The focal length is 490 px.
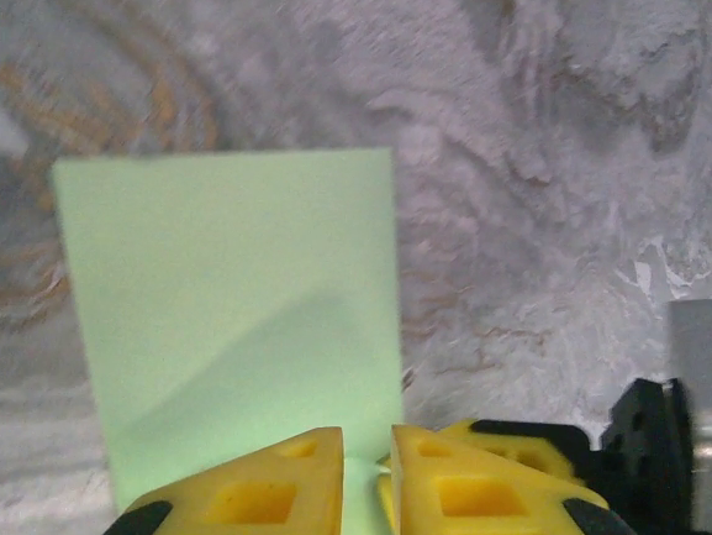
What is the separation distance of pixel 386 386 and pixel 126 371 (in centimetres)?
9.2

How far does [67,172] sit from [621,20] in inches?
11.79

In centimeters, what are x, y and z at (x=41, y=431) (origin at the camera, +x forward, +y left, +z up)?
(10.8, 7.1, -3.7)

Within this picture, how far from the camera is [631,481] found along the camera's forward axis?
14.6 centimetres

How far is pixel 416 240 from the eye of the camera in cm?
18.2

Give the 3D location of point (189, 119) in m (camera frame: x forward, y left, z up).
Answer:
(0.124, 0.043, 0.038)

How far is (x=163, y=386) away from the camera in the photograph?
126mm

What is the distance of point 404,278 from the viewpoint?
0.587ft

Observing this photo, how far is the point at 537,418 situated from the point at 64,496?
0.709 ft

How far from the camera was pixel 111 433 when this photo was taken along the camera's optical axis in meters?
0.118

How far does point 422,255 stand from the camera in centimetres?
18.4

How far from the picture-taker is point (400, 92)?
0.558 ft

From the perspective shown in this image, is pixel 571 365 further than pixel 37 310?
Yes

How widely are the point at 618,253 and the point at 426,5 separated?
0.672ft

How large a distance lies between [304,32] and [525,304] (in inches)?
6.27

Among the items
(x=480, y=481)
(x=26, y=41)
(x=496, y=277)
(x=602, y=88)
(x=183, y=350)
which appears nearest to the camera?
(x=480, y=481)

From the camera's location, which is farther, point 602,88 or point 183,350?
point 602,88

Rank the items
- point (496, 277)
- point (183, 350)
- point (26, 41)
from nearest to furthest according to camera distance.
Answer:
1. point (26, 41)
2. point (183, 350)
3. point (496, 277)

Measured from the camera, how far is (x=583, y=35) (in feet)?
0.816

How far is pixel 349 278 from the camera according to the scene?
162mm

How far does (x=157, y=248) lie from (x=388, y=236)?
0.080m

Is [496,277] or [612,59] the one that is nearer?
[496,277]

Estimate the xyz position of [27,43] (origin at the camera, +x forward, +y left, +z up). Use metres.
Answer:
(0.101, 0.069, 0.047)
